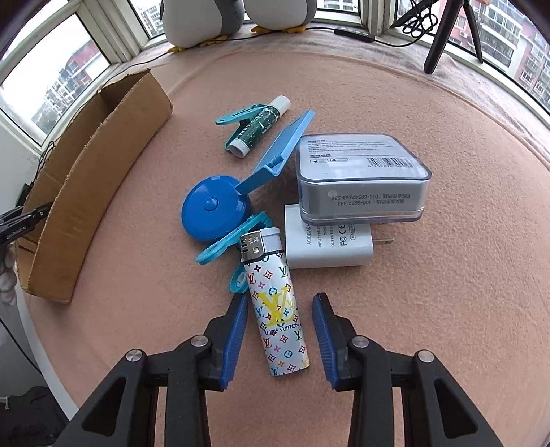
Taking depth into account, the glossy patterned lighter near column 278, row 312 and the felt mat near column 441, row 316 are 10 cm apart.
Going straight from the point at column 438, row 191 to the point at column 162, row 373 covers 20 cm.
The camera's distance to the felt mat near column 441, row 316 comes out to 10 cm.
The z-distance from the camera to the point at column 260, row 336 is 12 cm.
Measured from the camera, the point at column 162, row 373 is 6 cm away.
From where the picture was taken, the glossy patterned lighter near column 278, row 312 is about 11 cm away.
